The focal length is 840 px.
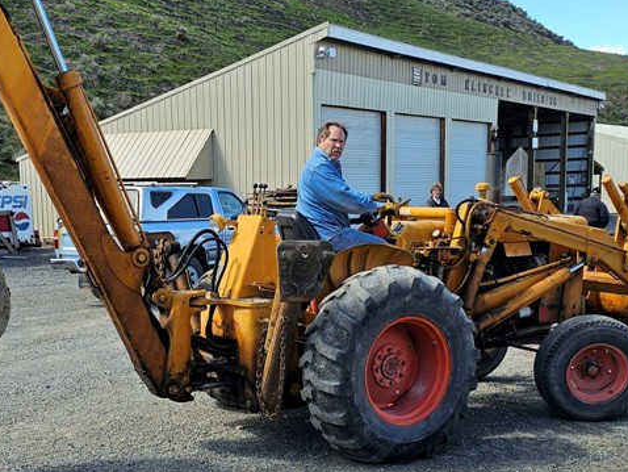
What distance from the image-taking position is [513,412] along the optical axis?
641cm

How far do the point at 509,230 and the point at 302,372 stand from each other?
7.56 ft

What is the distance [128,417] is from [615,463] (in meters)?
3.42

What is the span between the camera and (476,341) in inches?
255

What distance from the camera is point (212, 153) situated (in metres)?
19.6

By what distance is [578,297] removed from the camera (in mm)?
6873

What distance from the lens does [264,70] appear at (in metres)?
18.8

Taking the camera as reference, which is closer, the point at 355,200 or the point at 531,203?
the point at 355,200

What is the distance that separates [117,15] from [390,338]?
40.8 m

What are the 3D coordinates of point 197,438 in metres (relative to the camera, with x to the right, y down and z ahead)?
(-0.79, 1.37, 5.70)

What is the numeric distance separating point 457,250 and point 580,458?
173cm

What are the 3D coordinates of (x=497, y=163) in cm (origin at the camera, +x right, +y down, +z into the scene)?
(576, -227, 2629)

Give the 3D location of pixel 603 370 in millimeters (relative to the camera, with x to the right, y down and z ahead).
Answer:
(2179, 1007, 6337)

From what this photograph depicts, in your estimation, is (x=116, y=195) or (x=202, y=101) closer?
(x=116, y=195)

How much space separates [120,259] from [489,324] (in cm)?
284

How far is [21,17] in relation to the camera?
37611mm

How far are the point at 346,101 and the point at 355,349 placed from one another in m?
14.8

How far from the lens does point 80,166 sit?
514 cm

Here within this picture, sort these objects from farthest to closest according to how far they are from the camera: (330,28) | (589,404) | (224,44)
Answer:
(224,44), (330,28), (589,404)

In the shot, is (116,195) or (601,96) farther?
(601,96)

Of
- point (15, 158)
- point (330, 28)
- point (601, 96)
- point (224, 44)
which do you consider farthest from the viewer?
point (224, 44)

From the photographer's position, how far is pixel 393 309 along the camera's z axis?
5172mm

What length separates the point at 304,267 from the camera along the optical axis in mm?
5126
